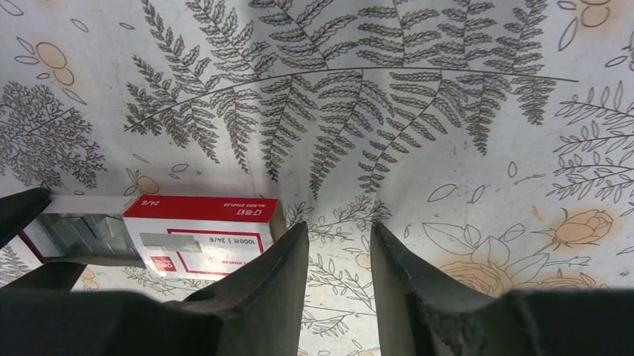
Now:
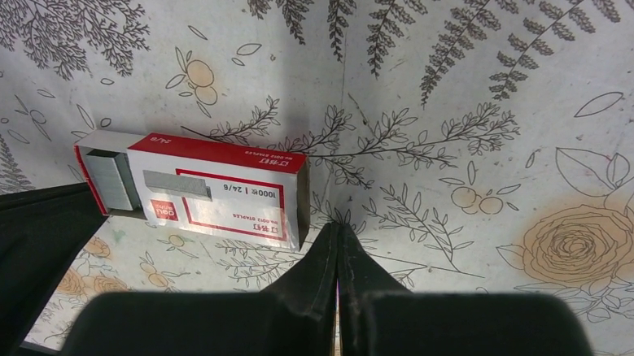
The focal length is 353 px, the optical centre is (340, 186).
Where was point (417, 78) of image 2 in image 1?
[306, 181]
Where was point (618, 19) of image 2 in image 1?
[434, 139]
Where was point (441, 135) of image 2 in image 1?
[335, 218]
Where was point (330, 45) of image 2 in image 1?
[237, 163]
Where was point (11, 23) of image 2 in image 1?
[1, 157]
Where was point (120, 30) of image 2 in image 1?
[83, 159]
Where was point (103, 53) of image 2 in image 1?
[73, 174]
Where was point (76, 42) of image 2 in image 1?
[52, 168]
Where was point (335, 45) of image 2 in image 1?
[241, 163]
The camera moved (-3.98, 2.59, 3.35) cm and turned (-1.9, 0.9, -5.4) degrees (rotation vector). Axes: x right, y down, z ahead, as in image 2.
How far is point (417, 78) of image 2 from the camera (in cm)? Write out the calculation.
In image 1: (306, 181)
Lens distortion: small
Corrected for the turn = (306, 181) rotated by (1.9, -0.9, 5.4) degrees = (302, 166)
Shift in x = 302 - 417 = -115 px
Pixels from centre = 302 - 340 = -38 px
Depth = (focal length * move right - pixels from centre * move ahead) / shift = (353 * (-3.98) - (-38) * 3.35) / (-115) = (-1404.94 - (-127.3)) / (-115) = -1277.64 / (-115) = 11.1 cm
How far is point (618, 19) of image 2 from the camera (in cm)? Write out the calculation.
In image 1: (434, 139)
Lens distortion: small
Corrected for the turn = (434, 139) rotated by (1.9, -0.9, 5.4) degrees = (433, 136)
Shift in x = 433 - 618 = -185 px
Pixels from centre = 433 - 340 = 93 px
Depth = (focal length * move right - pixels from centre * move ahead) / shift = (353 * (-3.98) - 93 * 3.35) / (-185) = (-1404.94 - 311.55) / (-185) = -1716.49 / (-185) = 9.3 cm
